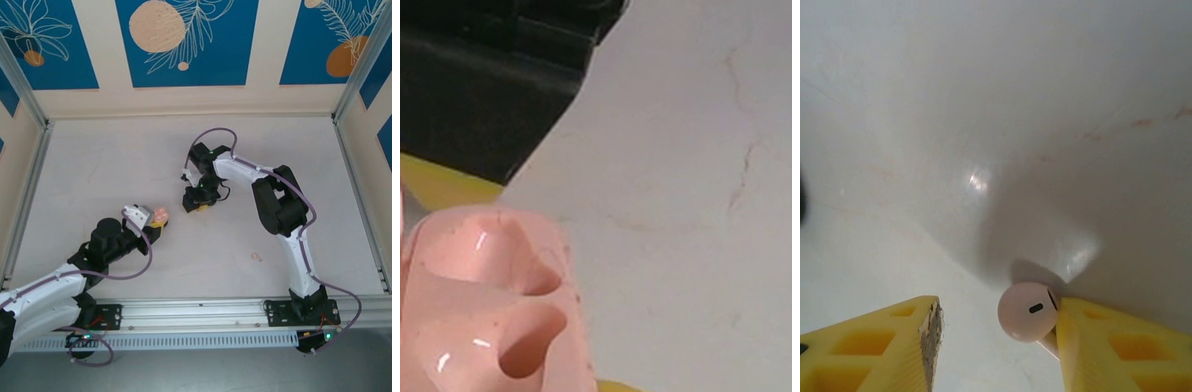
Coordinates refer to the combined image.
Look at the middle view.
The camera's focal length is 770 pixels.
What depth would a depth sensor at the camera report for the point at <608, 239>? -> 265 mm
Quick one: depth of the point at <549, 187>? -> 275 mm
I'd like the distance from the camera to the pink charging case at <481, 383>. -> 81 mm
